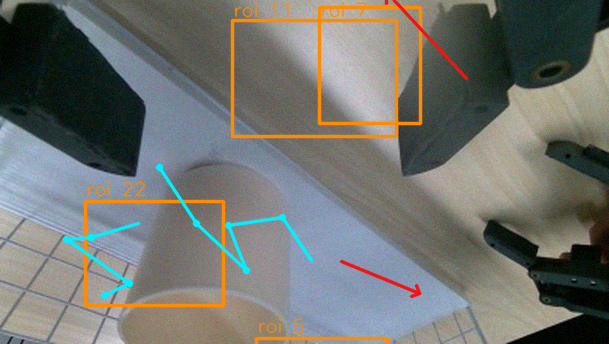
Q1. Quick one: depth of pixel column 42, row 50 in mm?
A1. About 67 millimetres.

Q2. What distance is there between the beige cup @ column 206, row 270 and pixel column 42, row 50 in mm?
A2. Around 101 millimetres.

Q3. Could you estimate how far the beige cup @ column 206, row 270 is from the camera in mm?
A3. I'd say 142 millimetres.

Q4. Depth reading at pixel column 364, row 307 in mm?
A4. The depth is 327 millimetres.

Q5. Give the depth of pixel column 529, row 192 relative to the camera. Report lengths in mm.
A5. It's 264 millimetres away.

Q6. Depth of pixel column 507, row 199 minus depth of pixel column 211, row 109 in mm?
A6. By about 78 millimetres.

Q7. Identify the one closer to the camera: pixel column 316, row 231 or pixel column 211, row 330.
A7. Pixel column 211, row 330 is closest.

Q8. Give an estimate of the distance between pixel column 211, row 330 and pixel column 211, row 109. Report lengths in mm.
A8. That's roughly 130 millimetres.

